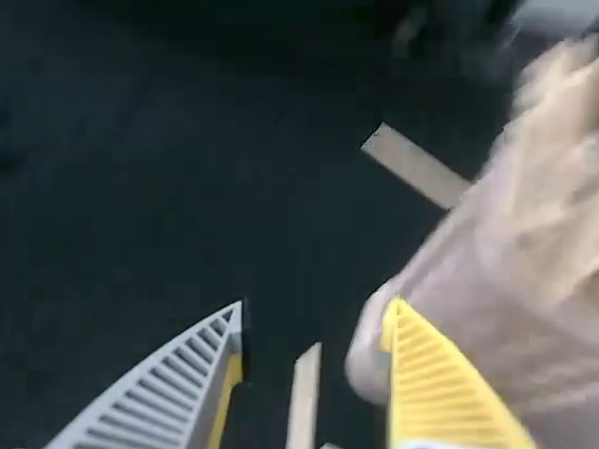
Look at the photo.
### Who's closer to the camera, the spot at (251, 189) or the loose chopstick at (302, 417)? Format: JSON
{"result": "loose chopstick at (302, 417)"}

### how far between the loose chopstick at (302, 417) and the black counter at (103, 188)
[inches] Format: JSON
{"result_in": 7.0}

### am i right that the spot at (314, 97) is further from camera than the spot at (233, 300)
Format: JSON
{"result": true}

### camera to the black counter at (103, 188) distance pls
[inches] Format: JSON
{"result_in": 11.7}

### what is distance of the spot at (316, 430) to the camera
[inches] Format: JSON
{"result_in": 10.2}

